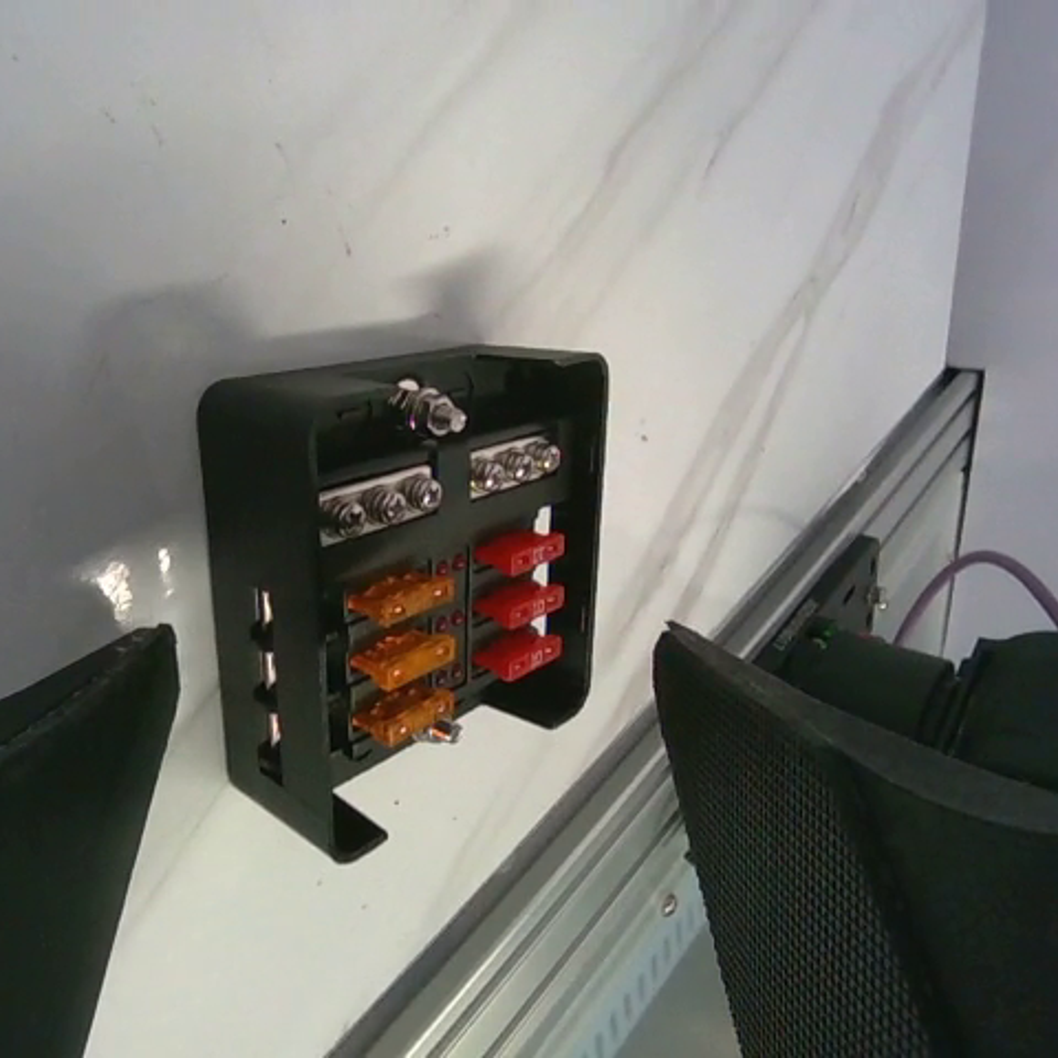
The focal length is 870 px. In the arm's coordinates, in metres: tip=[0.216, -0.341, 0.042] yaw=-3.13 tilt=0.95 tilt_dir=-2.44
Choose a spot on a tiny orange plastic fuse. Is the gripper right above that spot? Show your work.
Tiny orange plastic fuse: at (406, 655)
Spot straight below the gripper: (363, 629)
Error right in the image ≈ 0.008 m
Error up in the image ≈ -0.007 m
Image right, in the arm's axes = (cos(yaw), sin(yaw)) = (cos(-3.13), sin(-3.13)) = (-1.000, -0.012)
Image up, in the arm's axes = (-sin(yaw), cos(yaw)) = (0.012, -1.000)
Move = error right * image right + error up * image up = 0.008 * (-1.000, -0.012) + (-0.007) * (0.012, -1.000) = (-0.008, 0.007) m
Goal = tip + move = (0.216, -0.341) + (-0.008, 0.007) = (0.208, -0.334) m
Length of the move = sqrt((-0.008)^2 + 0.007^2) = 0.011 m
Lined up (within 0.02 m)? 0.011 < 0.02, so yes
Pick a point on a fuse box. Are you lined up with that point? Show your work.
Fuse box: at (402, 505)
Spot straight below the gripper: (363, 629)
Error right in the image ≈ 0.010 m
Error up in the image ≈ 0.021 m
Image right, in the arm's axes = (cos(yaw), sin(yaw)) = (cos(-3.13), sin(-3.13)) = (-1.000, -0.012)
Image up, in the arm's axes = (-sin(yaw), cos(yaw)) = (0.012, -1.000)
Move = error right * image right + error up * image up = 0.010 * (-1.000, -0.012) + 0.021 * (0.012, -1.000) = (-0.010, -0.021) m
Goal = tip + move = (0.216, -0.341) + (-0.010, -0.021) = (0.206, -0.362) m
Length of the move = sqrt((-0.010)^2 + (-0.021)^2) = 0.023 m
Lined up (within 0.02 m)? 0.023 >= 0.02, so no
